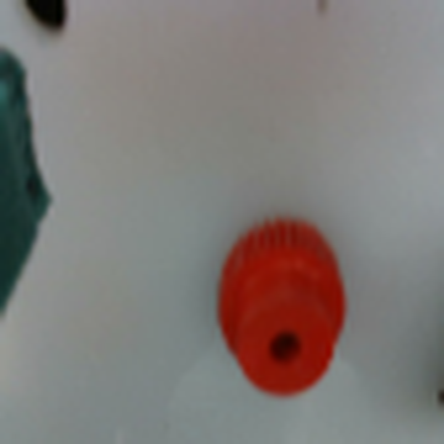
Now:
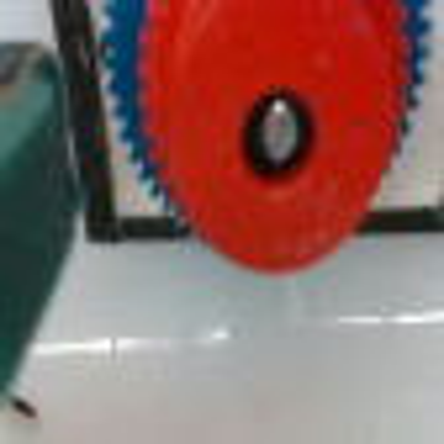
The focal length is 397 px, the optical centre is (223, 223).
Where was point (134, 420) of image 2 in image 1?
out of view
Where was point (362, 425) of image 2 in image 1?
out of view
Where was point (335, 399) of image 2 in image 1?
out of view
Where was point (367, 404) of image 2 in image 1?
out of view
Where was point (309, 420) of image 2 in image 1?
out of view
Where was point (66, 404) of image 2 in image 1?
out of view
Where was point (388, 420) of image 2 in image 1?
out of view
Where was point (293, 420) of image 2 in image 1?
out of view
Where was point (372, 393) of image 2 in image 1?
out of view
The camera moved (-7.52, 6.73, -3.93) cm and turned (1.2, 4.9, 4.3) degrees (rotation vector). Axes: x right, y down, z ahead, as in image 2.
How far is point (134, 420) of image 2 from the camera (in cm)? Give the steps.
In image 1: out of view, so can't triangulate
Estimated depth ≈ 35.8 cm
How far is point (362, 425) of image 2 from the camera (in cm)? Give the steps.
In image 1: out of view, so can't triangulate
Estimated depth ≈ 35.0 cm
